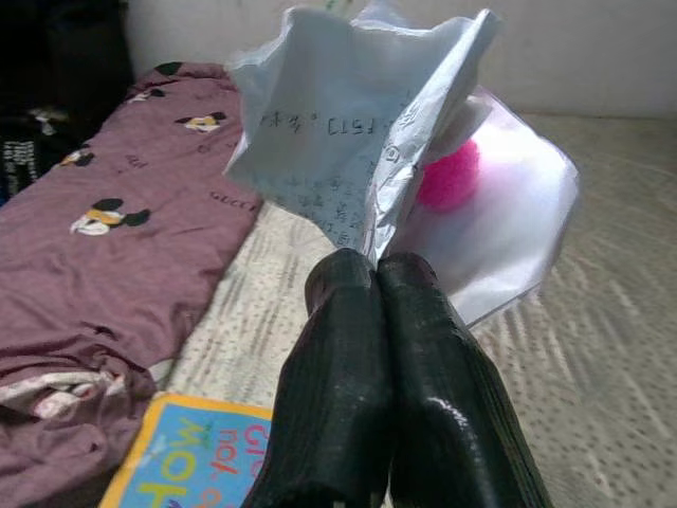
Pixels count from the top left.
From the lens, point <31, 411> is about 45 cm away.
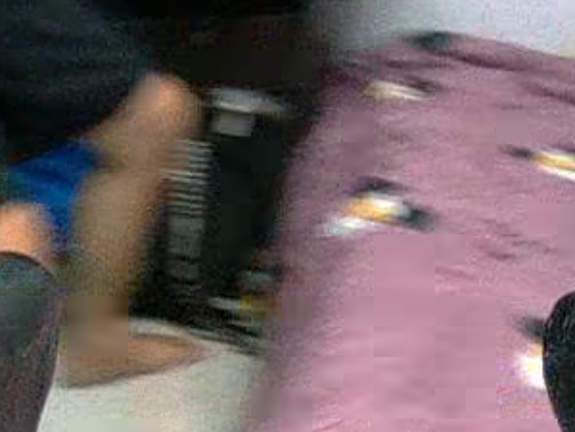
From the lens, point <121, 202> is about 97 cm away.
